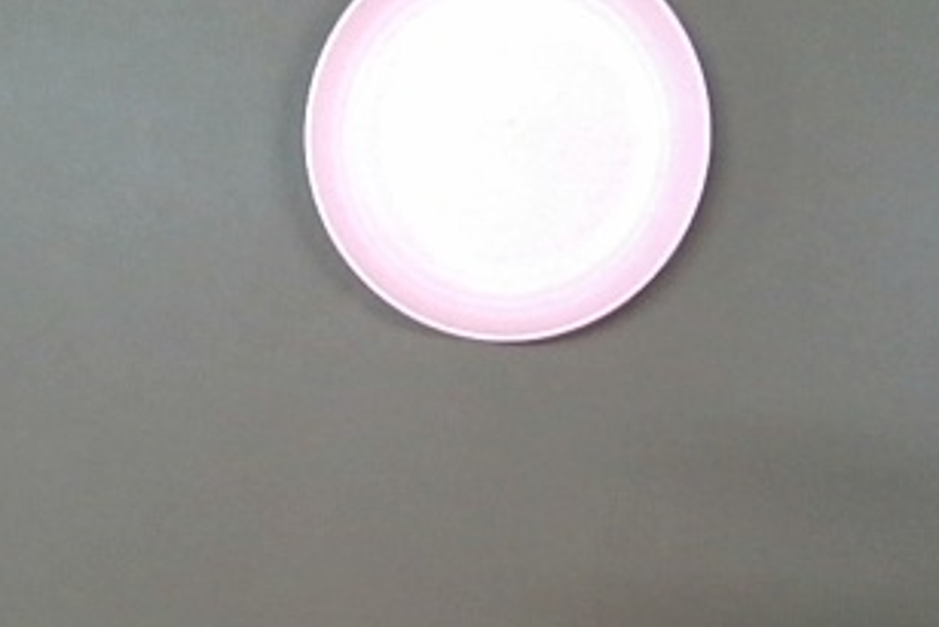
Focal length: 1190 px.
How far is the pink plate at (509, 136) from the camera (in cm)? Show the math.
True span ≈ 19.9 cm
Opposite edges: (304, 136), (711, 136)
Span in pixels = 711 - 304 = 407 px
Depth = focal length · true span / span in pixels = 1190 · 19.9 / 407 = 58.2 cm
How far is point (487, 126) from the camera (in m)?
0.59
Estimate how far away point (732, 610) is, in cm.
63.7
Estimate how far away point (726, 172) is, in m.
0.60
